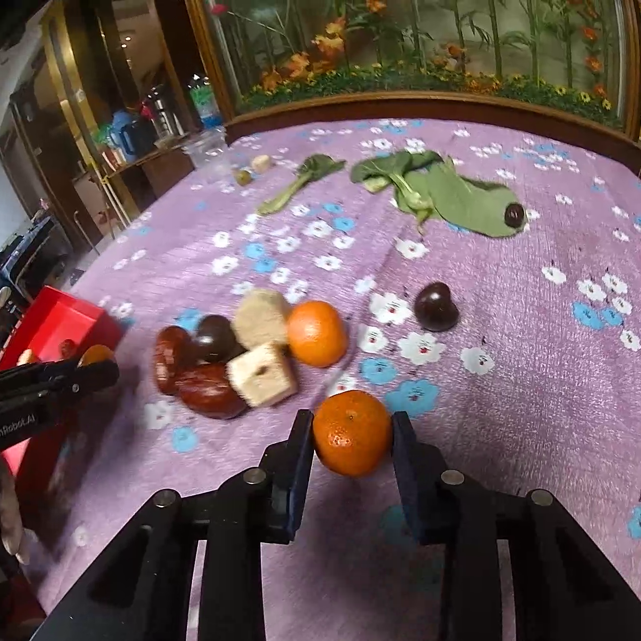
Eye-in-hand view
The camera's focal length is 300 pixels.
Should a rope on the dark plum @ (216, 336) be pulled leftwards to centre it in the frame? no
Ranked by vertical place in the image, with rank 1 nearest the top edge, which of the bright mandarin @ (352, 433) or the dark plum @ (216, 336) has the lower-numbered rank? the dark plum
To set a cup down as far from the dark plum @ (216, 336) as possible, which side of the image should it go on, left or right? right
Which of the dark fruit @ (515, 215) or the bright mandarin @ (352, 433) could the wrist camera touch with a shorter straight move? the bright mandarin
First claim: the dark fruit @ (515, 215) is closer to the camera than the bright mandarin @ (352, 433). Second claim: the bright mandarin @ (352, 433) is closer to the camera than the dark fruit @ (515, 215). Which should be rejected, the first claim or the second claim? the first claim
